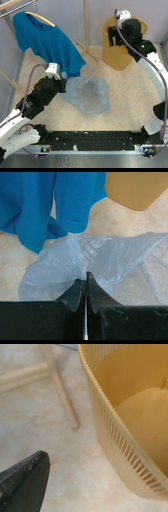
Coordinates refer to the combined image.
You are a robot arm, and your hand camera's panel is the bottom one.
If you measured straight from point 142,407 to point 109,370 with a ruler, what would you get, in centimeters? Approx. 15.2 cm.
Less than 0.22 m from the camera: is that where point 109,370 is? No.
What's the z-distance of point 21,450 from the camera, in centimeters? Approx. 51.6 cm.
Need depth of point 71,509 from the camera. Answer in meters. Approx. 0.479 m.
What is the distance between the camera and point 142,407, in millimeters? Approx. 493 mm.
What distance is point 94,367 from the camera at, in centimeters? Approx. 31.2 cm.
